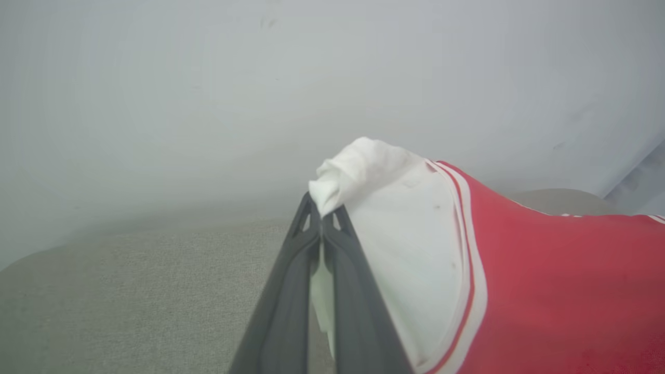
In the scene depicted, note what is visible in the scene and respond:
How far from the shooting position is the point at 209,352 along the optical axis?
0.799ft

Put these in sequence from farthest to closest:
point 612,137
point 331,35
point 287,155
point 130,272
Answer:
point 612,137 > point 287,155 > point 331,35 > point 130,272

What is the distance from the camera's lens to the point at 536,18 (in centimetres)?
39.8

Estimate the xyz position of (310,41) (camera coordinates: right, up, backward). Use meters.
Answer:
(-0.029, 0.198, -0.360)

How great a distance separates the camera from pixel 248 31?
338mm

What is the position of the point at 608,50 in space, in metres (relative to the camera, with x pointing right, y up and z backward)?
(0.544, 0.255, -0.456)

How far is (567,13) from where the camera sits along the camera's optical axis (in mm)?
400

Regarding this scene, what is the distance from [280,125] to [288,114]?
0.025 m

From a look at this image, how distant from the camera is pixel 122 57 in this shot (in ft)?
1.072

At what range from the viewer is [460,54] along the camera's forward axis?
41.3 centimetres

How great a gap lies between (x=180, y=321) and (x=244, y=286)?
73 millimetres

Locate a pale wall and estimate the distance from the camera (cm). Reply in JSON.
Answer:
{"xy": [155, 78], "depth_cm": 35.1}

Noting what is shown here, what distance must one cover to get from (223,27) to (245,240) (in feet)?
0.954

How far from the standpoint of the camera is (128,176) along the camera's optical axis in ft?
1.438

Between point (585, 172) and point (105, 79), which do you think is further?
point (585, 172)

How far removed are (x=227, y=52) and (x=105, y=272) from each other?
0.324 metres

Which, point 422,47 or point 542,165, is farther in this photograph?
point 542,165

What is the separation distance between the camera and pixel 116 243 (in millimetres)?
336
